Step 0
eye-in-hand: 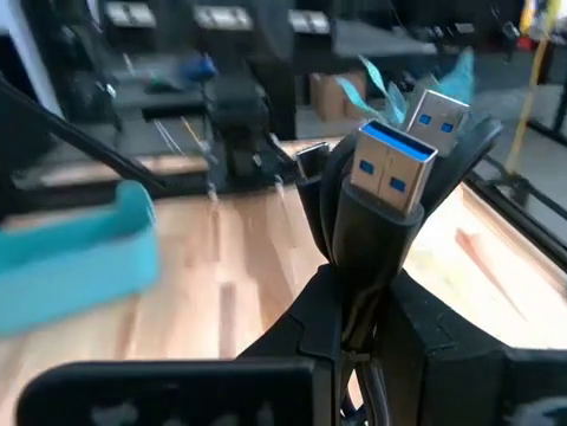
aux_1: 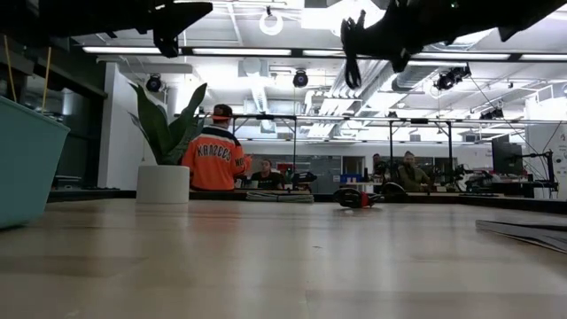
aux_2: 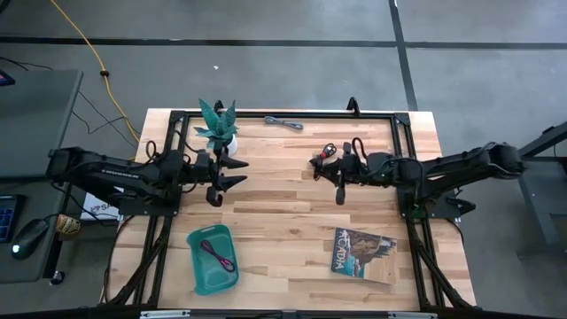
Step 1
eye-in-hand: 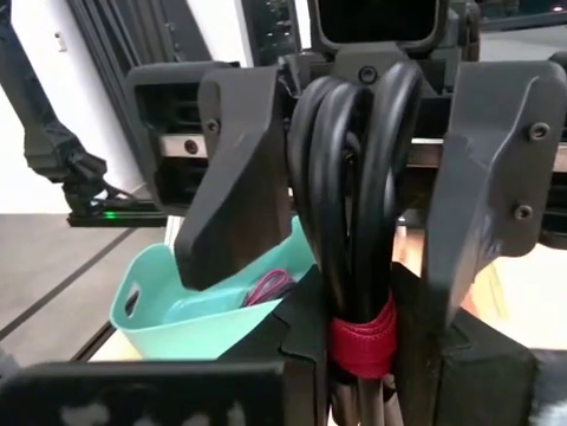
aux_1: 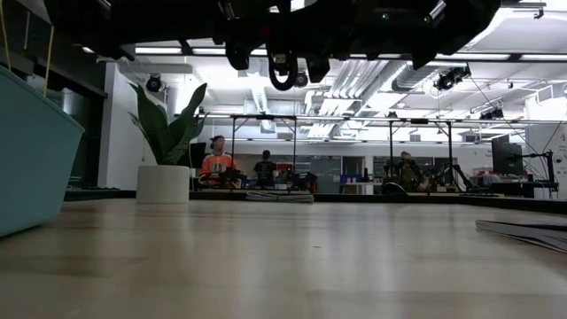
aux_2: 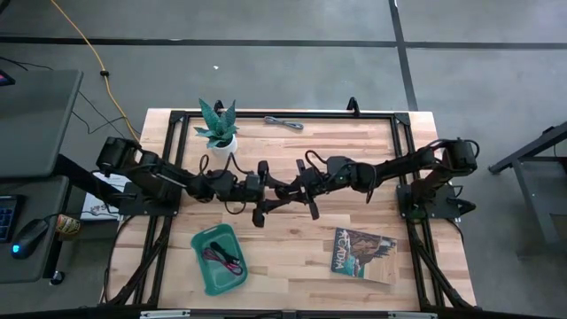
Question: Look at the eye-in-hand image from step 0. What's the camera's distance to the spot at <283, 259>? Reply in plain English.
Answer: It's 19.1 inches away.

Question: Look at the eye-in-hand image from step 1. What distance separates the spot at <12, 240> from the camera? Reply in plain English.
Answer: It's 106.1 inches away.

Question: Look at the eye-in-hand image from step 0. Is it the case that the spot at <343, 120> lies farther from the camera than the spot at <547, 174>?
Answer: Yes

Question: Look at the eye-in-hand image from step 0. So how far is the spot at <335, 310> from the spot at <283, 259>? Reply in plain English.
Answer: Close to 16.2 inches.

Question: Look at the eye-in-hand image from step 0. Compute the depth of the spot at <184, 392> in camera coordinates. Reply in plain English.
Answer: 1.4 inches from the camera.

